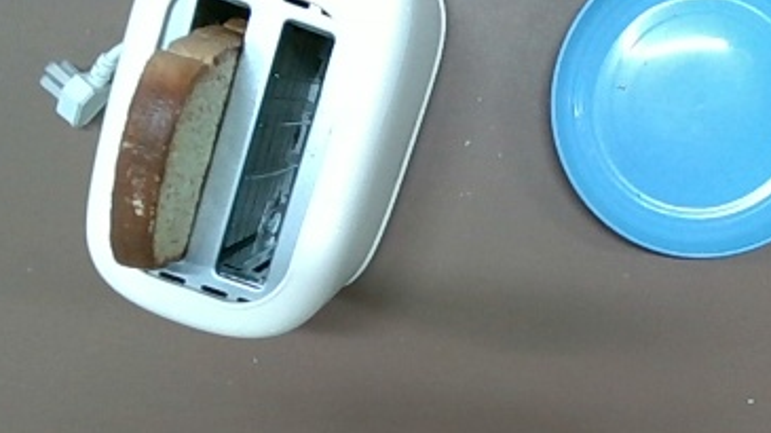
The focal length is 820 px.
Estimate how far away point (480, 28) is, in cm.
53.5
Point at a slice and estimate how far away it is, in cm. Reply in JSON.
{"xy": [184, 83], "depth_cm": 33.2}
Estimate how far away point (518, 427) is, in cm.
58.9
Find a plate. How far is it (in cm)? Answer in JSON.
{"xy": [706, 100], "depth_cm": 53.3}
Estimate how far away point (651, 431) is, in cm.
58.8
